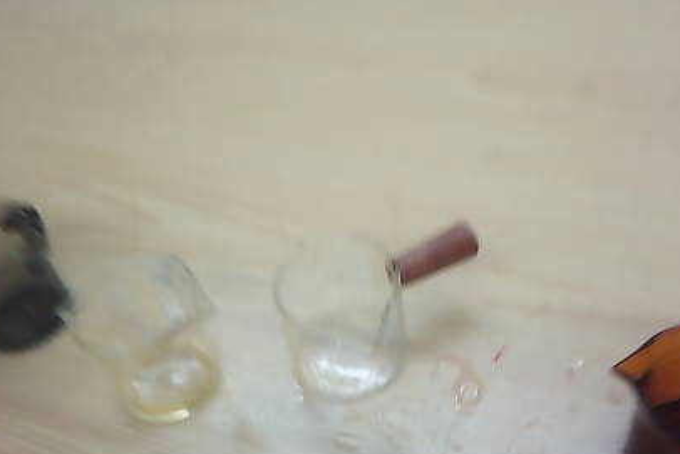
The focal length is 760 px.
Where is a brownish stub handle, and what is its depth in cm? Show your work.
Location: (454, 245)
Endpoints: (397, 269), (475, 235)
Span in pixels = √((475 − 397)² + (269 − 235)²) = 85 px
Physical span ≈ 4.3 cm
Depth = focal length × physical span / span in pixels = 760 × 4.3 / 85 = 38.4 cm
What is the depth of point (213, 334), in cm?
41.2
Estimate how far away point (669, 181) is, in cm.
44.7
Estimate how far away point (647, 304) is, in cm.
38.9
